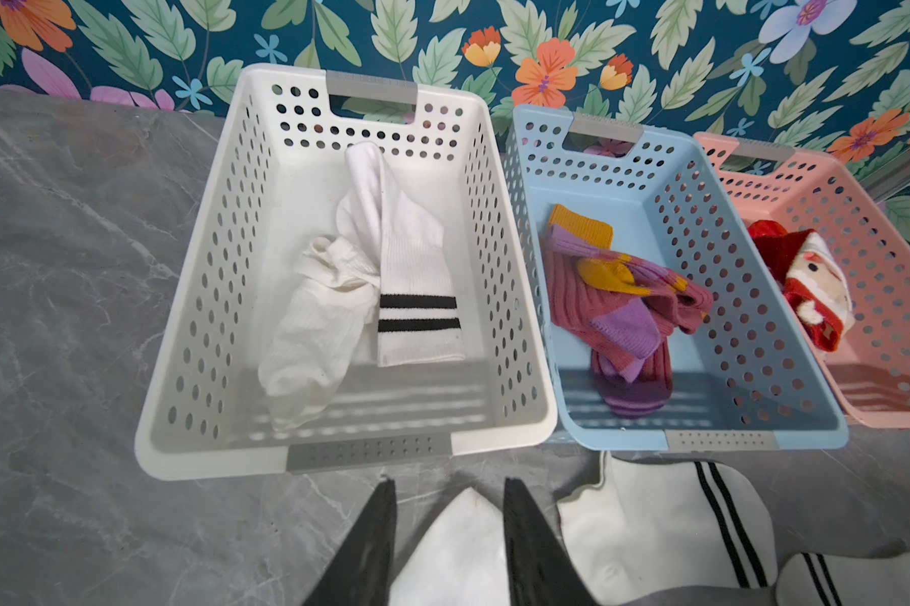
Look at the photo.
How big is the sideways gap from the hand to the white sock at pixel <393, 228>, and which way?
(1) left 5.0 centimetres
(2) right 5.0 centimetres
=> (1) left 5.0 centimetres
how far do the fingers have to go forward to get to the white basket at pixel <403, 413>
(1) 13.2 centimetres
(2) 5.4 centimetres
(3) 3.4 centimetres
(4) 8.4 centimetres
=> (1) 13.2 centimetres
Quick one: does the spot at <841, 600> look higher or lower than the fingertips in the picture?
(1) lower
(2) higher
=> (1) lower
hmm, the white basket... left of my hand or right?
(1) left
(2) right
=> (1) left
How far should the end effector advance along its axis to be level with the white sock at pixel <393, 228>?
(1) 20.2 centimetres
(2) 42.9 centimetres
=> (1) 20.2 centimetres
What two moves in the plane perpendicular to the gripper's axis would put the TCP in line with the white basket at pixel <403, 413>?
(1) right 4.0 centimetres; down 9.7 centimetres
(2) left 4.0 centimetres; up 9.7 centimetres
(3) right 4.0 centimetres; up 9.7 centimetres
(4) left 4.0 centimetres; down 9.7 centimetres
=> (4) left 4.0 centimetres; down 9.7 centimetres
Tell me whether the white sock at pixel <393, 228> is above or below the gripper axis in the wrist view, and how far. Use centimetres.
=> up 1.7 centimetres
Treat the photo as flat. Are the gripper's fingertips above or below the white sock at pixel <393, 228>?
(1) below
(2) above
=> (1) below
